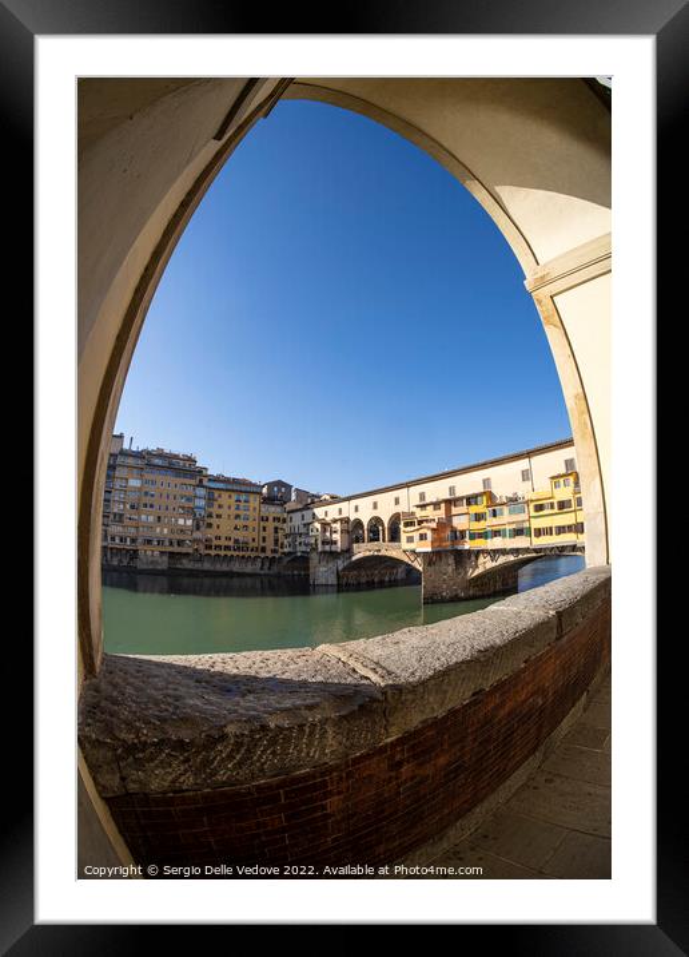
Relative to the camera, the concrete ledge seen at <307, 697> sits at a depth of 7.3ft.
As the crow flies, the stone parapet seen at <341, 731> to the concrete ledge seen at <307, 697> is 0.7ft.
